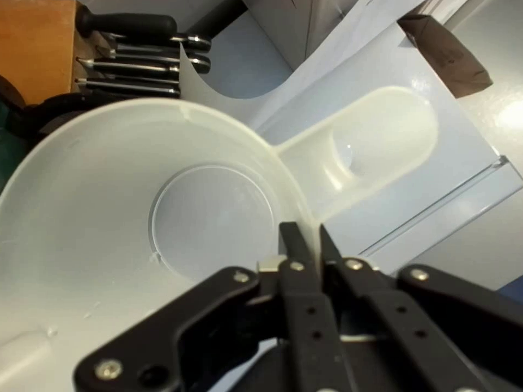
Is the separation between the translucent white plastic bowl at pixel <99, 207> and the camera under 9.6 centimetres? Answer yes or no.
No
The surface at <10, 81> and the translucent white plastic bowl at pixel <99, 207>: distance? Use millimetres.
About 347 millimetres, straight-line.
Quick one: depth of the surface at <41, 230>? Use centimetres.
Roughly 18.0 centimetres.
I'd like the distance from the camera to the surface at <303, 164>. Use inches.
The depth is 6.9 inches.
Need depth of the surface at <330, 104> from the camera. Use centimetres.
About 108.6 centimetres.
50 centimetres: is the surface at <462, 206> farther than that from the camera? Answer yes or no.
Yes
